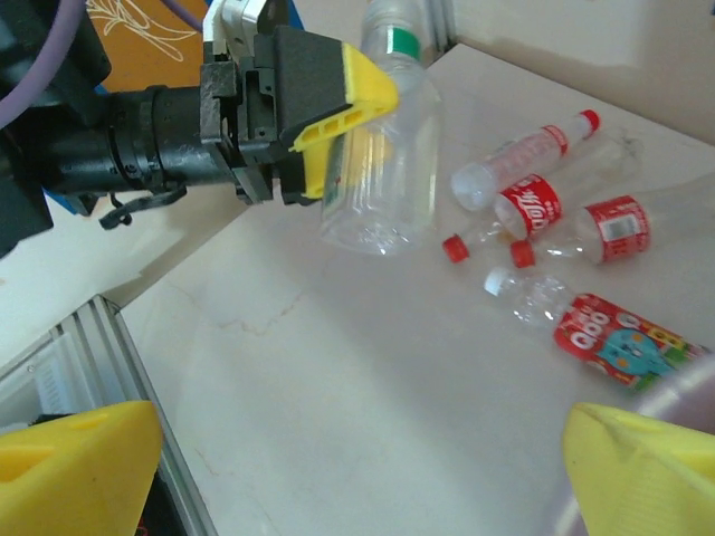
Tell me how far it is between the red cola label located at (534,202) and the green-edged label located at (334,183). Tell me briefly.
Straight line: 31 centimeters.
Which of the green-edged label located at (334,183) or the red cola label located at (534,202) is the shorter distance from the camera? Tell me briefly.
The green-edged label, it seems.
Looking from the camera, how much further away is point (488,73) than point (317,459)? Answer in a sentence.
Point (488,73) sits 23 centimeters further back.
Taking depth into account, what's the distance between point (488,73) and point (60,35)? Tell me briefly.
Estimated: 64 centimeters.
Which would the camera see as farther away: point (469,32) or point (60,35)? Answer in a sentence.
Point (469,32) sits farther back.
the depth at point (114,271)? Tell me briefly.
68 centimeters or so.
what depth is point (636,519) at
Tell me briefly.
7 centimeters from the camera.
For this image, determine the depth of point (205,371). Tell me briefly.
Around 55 centimeters.
